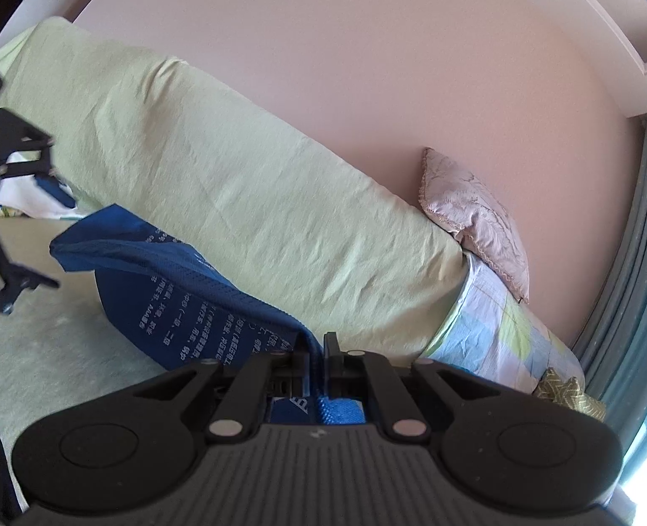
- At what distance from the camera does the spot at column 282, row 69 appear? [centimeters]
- It's about 77.0 centimeters away.
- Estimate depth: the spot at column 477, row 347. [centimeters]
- Its depth is about 59.9 centimeters.
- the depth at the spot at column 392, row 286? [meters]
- Its depth is about 0.620 meters.
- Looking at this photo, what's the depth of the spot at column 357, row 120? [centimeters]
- It's about 82.4 centimeters away.
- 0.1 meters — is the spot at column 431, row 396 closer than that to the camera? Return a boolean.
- True
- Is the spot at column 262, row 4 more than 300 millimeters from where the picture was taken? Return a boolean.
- True
